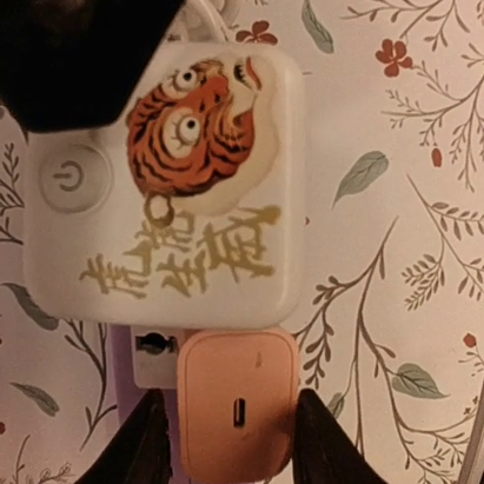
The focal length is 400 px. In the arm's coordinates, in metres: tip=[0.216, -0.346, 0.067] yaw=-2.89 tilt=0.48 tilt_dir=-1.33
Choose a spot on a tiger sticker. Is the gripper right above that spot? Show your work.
Tiger sticker: pixel (203, 131)
Spot straight below the gripper: (230, 409)
Error right in the picture ≈ -0.005 m
Error up in the picture ≈ 0.063 m
Picture right, in the arm's axes = (cos(yaw), sin(yaw)) = (cos(-2.89), sin(-2.89)) = (-0.969, -0.249)
Picture up, in the arm's axes = (-sin(yaw), cos(yaw)) = (0.249, -0.969)
Move = error right * picture right + error up * picture up = -0.005 * (-0.969, -0.249) + 0.063 * (0.249, -0.969) = (0.021, -0.060) m
Goal = tip + move = (0.216, -0.346) + (0.021, -0.060) = (0.237, -0.406) m
Length of the move = sqrt(0.021^2 + (-0.060)^2) = 0.064 m
Lined up (within 0.02 m)? 0.064 >= 0.02, so no
